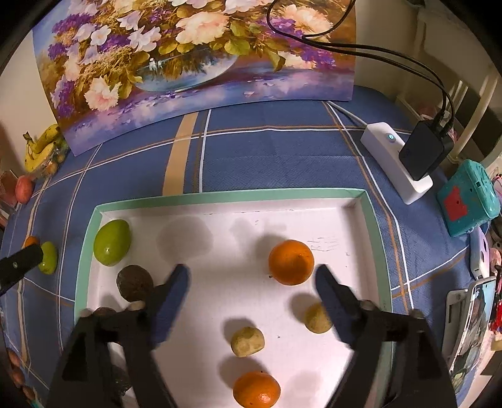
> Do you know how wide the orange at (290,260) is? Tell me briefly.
It measures about 3.4 centimetres.
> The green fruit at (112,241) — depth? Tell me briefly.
Looks like 15.0 centimetres.
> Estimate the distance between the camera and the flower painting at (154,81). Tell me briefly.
Looks like 22.1 centimetres.
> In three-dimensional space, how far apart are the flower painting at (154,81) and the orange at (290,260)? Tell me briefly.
Best guess: 31.5 centimetres.
